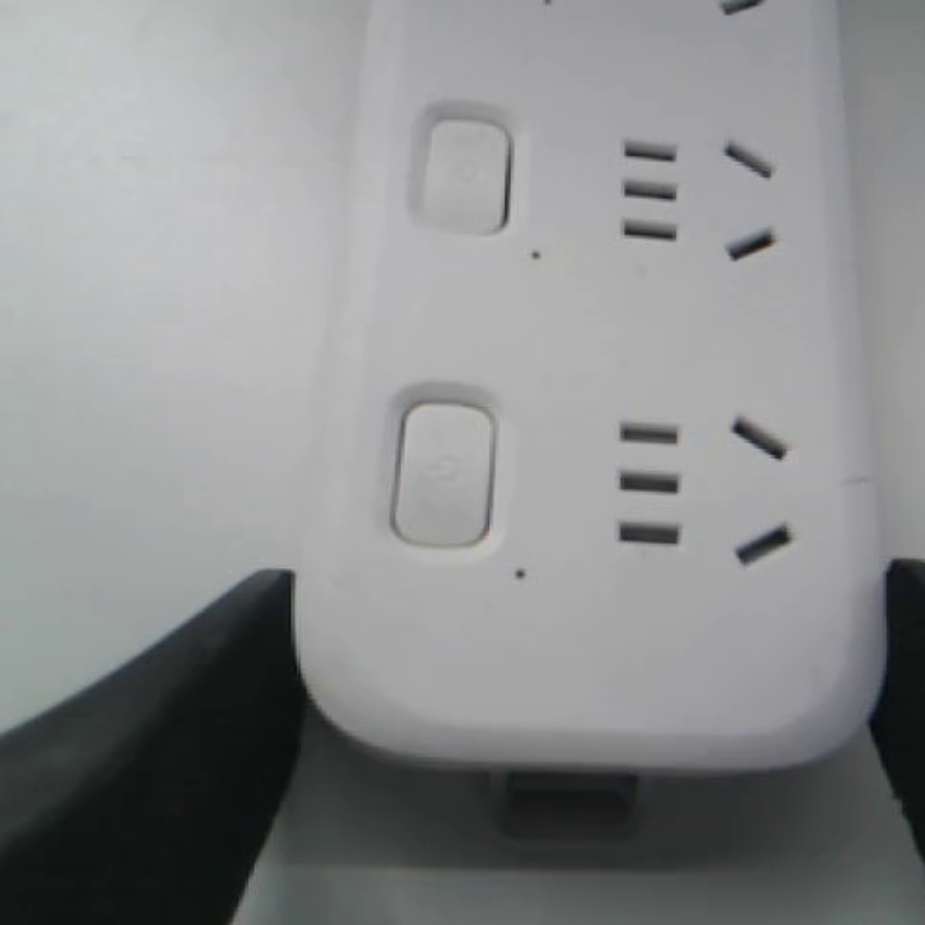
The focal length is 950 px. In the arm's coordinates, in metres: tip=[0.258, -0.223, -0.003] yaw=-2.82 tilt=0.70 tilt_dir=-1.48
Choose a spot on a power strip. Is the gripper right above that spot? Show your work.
Power strip: pixel (594, 550)
Where the gripper would land: (593, 672)
Offset right in the image: about -0.002 m
Offset up in the image: about 0.013 m
Image right, in the arm's axes = (cos(yaw), sin(yaw)) = (cos(-2.82), sin(-2.82)) = (-0.949, -0.316)
Image up, in the arm's axes = (-sin(yaw), cos(yaw)) = (0.316, -0.949)
Move = offset right * image right + offset up * image up = -0.002 * (-0.949, -0.316) + 0.013 * (0.316, -0.949) = (0.006, -0.012) m
New position = tip + move = (0.258, -0.223) + (0.006, -0.012) = (0.264, -0.235) m
Length of the move = sqrt(0.006^2 + (-0.012)^2) = 0.013 m
Lined up (within 0.02 m)? 0.013 < 0.02, so yes
